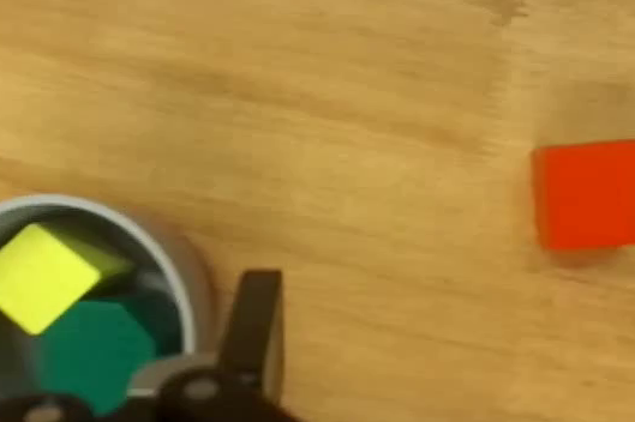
In image coordinates where y increases downward, which object has the bigger y value: the yellow block seen at [35, 279] or the orange block seen at [594, 196]?
a: the orange block
b: the yellow block
Answer: b
Wedging a spacer between the yellow block seen at [35, 279] and the orange block seen at [594, 196], should it be placed just right or left of the yellow block seen at [35, 279] in the image?
a: left
b: right
Answer: b
Trimming the image from the bottom edge upward, which of the orange block seen at [594, 196] or the yellow block seen at [35, 279] stays visible longer?
a: the yellow block
b: the orange block
Answer: b
Does hugging the right side of the frame give less or more clearance from the orange block seen at [594, 196] than hugging the left side?
a: more
b: less
Answer: b
